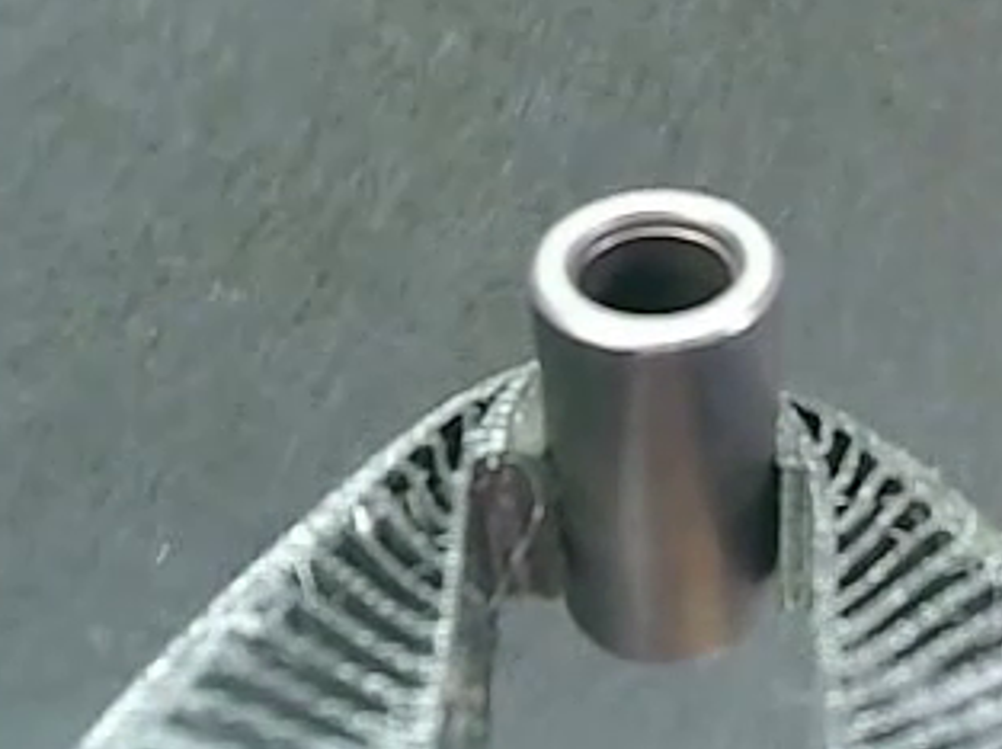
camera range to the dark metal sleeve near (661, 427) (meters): 0.109
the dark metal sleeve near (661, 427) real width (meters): 0.018
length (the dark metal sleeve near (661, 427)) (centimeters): 4.0
